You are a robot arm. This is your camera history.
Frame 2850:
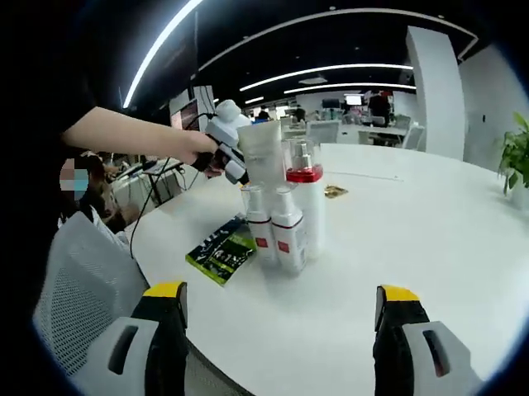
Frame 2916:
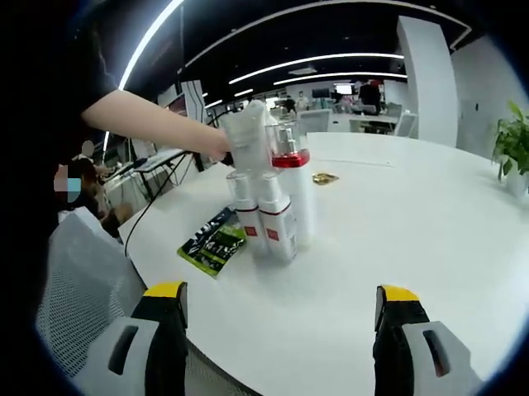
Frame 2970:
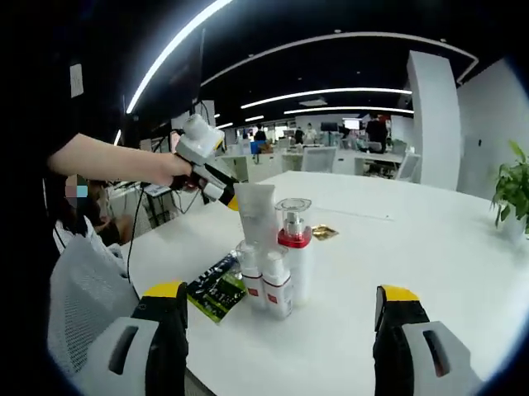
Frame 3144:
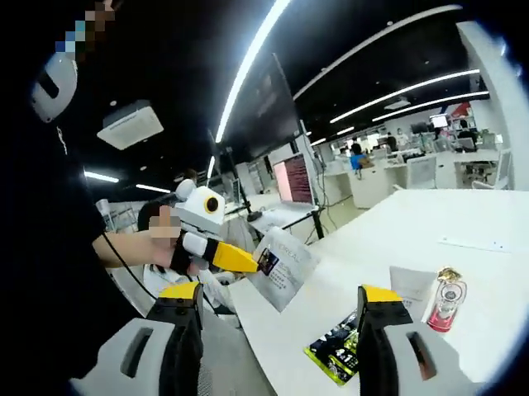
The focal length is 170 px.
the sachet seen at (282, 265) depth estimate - 0.15 metres
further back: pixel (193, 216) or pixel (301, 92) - pixel (301, 92)
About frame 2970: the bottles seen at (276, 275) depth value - 0.19 metres
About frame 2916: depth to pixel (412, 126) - 1.34 metres
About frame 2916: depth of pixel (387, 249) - 0.20 metres
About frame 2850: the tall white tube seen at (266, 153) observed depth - 0.20 metres
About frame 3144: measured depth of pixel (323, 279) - 0.46 metres
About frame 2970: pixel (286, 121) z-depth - 5.32 metres
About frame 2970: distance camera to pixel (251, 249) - 0.20 metres
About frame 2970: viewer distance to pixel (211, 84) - 3.35 metres
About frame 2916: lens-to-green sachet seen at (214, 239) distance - 0.28 metres
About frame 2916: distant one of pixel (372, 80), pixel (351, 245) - pixel (372, 80)
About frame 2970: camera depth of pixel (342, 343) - 0.17 metres
